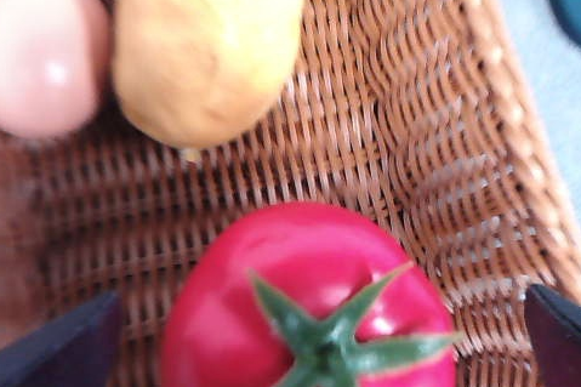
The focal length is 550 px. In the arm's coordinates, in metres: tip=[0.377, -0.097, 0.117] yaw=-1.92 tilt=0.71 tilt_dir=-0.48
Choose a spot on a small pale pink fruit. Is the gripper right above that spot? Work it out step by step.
Small pale pink fruit: at (36, 49)
Where the gripper would land: (327, 305)
Gap right in the image ≈ -0.086 m
Gap up in the image ≈ 0.079 m
Image right, in the arm's axes = (cos(yaw), sin(yaw)) = (cos(-1.92), sin(-1.92)) = (-0.342, -0.940)
Image up, in the arm's axes = (-sin(yaw), cos(yaw)) = (0.940, -0.342)
Move = gap right × image right + gap up × image up = -0.086 × (-0.342, -0.940) + 0.079 × (0.940, -0.342) = (0.104, 0.054) m
Goal = tip + move = (0.377, -0.097) + (0.104, 0.054) = (0.481, -0.043) m
Distance to move = √(0.104² + 0.054²) = 0.117 m
Lined up (within 0.02 m)? 0.117 ≥ 0.02, so no
